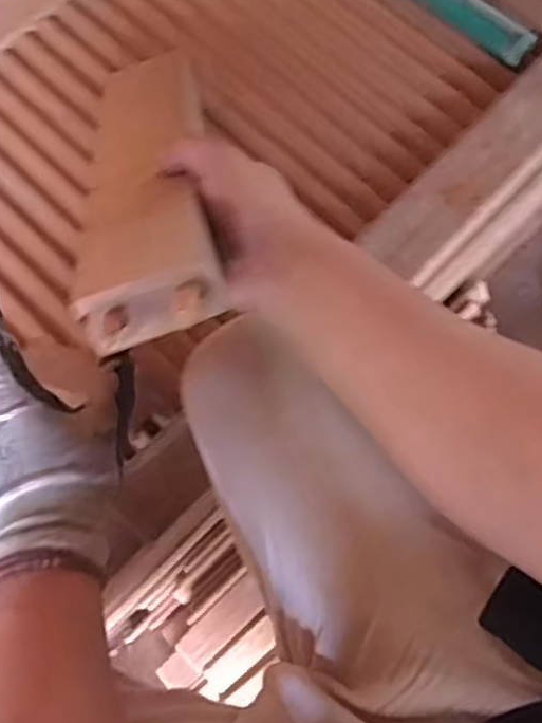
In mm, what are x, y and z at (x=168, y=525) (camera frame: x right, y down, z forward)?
(-77, 125, 590)

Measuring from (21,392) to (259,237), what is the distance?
0.15 metres

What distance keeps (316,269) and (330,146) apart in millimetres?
291

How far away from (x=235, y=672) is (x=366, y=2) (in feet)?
2.05

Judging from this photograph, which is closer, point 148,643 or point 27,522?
point 27,522

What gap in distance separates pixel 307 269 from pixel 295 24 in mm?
411

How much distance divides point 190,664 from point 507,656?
36.9 cm

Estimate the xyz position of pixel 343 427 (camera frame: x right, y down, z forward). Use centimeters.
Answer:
(4.0, 3.6, 41.4)

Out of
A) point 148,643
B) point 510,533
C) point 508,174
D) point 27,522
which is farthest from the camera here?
point 148,643

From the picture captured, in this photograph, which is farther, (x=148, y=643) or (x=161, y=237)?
(x=148, y=643)

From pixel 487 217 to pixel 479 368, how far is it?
336 mm

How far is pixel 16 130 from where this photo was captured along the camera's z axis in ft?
2.35

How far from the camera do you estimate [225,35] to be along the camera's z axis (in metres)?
0.72

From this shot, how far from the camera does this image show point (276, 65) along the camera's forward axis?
2.294 feet

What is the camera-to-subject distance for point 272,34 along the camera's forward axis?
71.9 cm

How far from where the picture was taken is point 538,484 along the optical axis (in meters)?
0.33

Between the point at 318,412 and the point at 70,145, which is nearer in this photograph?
the point at 318,412

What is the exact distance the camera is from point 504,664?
1.246 feet

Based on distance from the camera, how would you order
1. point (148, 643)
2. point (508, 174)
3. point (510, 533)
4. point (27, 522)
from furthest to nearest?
point (148, 643) → point (508, 174) → point (27, 522) → point (510, 533)

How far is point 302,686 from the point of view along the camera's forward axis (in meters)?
0.42

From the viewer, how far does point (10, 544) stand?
402 millimetres

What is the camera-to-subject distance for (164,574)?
0.68 metres

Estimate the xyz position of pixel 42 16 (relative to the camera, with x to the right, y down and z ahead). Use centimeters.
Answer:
(-21.7, -32.9, 74.3)
